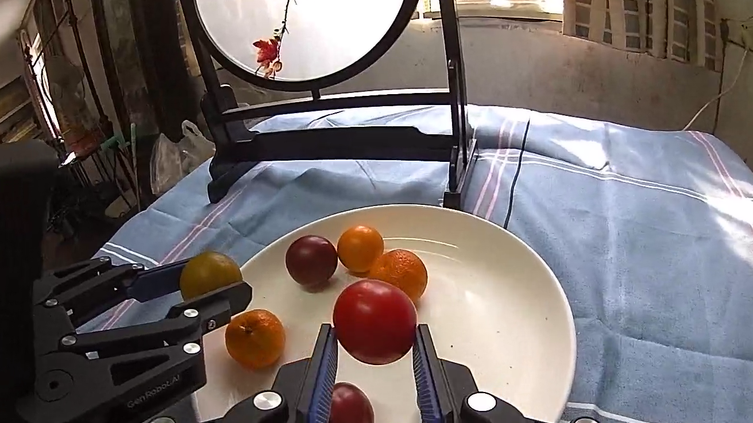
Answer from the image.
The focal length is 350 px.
If you covered the half of the photo that doesn't show the part of the white plate at column 495, row 311, which half would stay visible, left or right?
=> right
In 'the big mandarin at column 400, row 267 is ___ the camera than the red tomato at column 374, row 317', which phrase, closer to or farther from, would make the sentence wrong?
=> closer to
To touch the red tomato at column 374, row 317, would the camera have to travel farther than the big mandarin at column 400, row 267 is from it?
=> no
